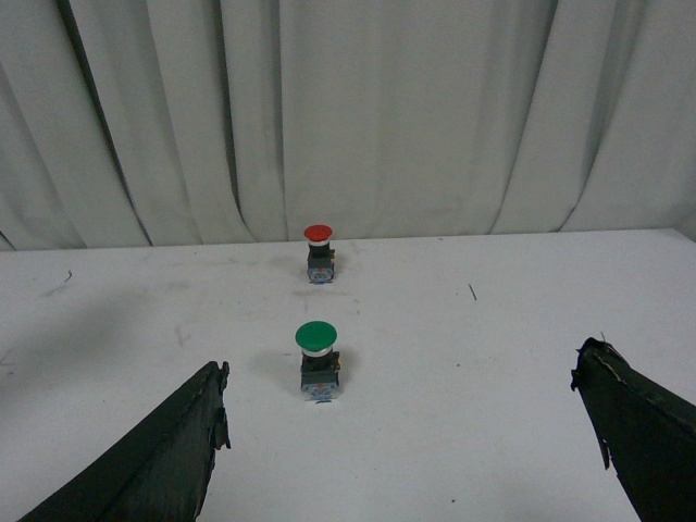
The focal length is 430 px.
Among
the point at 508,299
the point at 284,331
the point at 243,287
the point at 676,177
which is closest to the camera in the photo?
the point at 284,331

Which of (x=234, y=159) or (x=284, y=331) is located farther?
(x=234, y=159)

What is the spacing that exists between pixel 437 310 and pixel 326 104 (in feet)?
1.009

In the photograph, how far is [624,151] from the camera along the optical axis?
0.618 meters

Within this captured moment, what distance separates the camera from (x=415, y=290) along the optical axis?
590mm

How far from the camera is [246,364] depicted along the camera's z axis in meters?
0.477

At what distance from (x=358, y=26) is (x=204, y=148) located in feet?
0.847

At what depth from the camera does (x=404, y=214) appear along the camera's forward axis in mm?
689

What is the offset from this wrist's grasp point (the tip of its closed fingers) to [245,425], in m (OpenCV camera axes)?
(-0.106, 0.128, 0.306)

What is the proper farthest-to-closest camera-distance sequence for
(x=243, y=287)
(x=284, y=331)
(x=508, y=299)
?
(x=243, y=287) → (x=508, y=299) → (x=284, y=331)

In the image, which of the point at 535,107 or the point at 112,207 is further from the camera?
the point at 112,207

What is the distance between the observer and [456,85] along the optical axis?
1.851 ft

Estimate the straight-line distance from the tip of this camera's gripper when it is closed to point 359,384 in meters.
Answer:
0.360

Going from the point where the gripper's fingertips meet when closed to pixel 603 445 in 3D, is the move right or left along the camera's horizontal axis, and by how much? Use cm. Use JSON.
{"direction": "right", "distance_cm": 4.8}

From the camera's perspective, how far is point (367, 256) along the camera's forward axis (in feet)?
2.213

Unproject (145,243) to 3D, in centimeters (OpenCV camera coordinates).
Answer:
(-33.9, -3.9, 71.6)

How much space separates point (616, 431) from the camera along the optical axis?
0.282 ft

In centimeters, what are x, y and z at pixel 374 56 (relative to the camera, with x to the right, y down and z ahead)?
(3.2, -26.6, 54.5)

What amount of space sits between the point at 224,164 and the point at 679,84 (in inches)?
24.45

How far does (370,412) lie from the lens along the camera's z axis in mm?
416

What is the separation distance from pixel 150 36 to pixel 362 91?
0.272 metres

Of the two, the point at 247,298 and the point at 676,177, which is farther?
the point at 676,177

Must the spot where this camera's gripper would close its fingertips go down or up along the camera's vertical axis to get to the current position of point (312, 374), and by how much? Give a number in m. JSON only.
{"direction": "down", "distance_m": 0.079}

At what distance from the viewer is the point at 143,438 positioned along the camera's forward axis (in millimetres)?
78

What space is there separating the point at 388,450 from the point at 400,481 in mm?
30

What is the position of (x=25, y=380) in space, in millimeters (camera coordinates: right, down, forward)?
(-353, 124, 467)

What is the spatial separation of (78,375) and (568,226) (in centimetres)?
72.5
